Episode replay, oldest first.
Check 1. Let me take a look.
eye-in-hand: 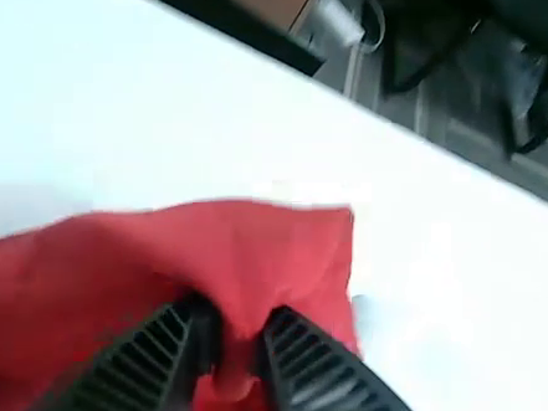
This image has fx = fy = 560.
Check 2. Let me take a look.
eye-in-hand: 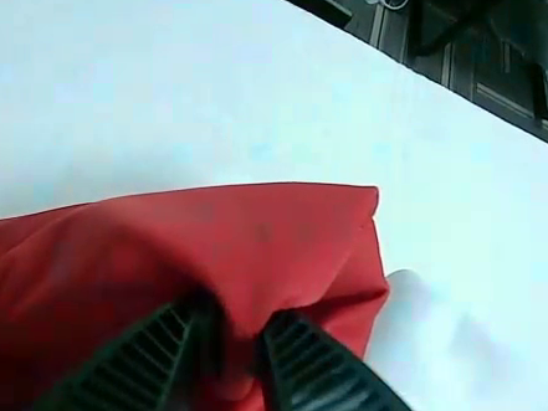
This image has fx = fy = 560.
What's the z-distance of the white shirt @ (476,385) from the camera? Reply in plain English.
Its depth is about 0.201 metres.

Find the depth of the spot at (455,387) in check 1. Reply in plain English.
I'd say 0.231 metres.

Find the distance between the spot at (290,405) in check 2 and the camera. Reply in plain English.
It's 0.095 metres away.

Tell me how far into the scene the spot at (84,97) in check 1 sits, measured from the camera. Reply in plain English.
0.299 metres or so.

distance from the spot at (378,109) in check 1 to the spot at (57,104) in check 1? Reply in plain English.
~1.350 metres

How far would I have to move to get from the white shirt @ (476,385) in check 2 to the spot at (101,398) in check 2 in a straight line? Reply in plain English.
About 0.151 metres.

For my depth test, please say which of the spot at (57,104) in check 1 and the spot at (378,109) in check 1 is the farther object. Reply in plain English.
The spot at (378,109) in check 1 is the more distant one.

